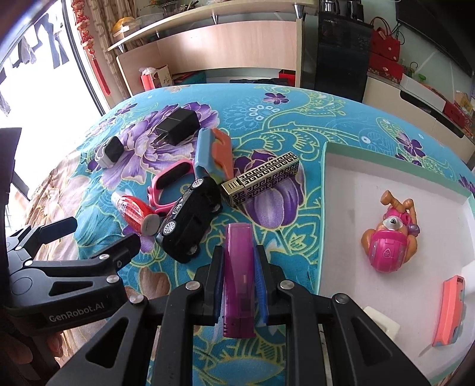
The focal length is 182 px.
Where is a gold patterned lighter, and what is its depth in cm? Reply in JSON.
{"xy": [261, 181], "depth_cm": 15.8}
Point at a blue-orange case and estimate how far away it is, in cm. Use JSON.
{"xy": [212, 154], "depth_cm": 16.3}
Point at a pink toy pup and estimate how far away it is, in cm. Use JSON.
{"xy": [390, 241], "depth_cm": 8.6}
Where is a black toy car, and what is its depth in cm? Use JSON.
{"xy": [190, 221], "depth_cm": 13.0}
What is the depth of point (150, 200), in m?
0.157
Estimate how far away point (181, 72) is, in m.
1.247
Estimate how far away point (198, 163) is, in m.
0.155
